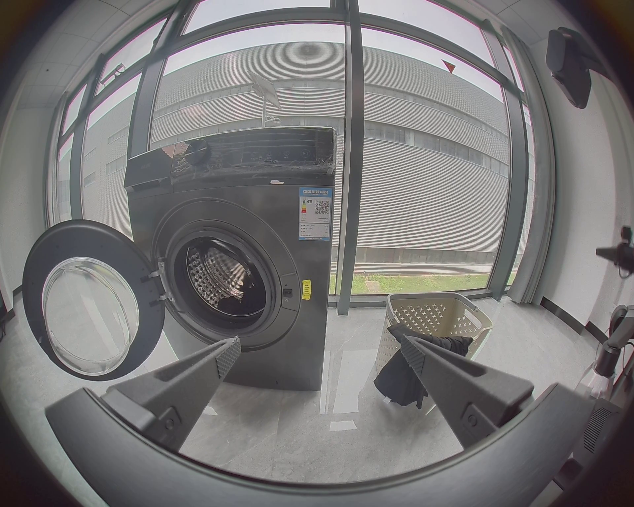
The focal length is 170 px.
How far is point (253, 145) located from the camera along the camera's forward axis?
0.30 m

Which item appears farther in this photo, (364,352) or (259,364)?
(364,352)

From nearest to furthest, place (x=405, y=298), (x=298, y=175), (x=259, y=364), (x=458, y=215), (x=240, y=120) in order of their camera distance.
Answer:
(x=298, y=175)
(x=259, y=364)
(x=405, y=298)
(x=240, y=120)
(x=458, y=215)

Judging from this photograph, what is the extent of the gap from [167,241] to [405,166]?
1183mm

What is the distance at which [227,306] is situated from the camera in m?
0.53

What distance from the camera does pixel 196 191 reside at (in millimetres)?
324

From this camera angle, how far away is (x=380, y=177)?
3.015 ft

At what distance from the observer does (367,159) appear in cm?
88.7

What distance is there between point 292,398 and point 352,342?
421 millimetres

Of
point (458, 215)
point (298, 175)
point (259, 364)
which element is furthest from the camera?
point (458, 215)

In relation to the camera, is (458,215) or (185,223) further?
(458,215)

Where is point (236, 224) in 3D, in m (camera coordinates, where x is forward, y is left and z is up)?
(0.360, 0.179, 0.065)

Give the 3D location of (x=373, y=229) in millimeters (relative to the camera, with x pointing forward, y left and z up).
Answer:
(1022, -350, 150)

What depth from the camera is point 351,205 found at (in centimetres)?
84.3

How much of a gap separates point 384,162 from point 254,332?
1.05 metres

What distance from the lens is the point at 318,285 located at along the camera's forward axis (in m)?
0.40

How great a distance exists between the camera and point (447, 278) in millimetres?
1162

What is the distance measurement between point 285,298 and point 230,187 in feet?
0.95

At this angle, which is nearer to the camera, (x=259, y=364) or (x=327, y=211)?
(x=327, y=211)

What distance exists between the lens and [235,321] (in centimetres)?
50.4

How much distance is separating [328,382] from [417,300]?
497 millimetres

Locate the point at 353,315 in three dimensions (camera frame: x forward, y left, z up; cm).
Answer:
(104.1, -22.9, -39.5)

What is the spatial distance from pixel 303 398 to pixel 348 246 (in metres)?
0.73
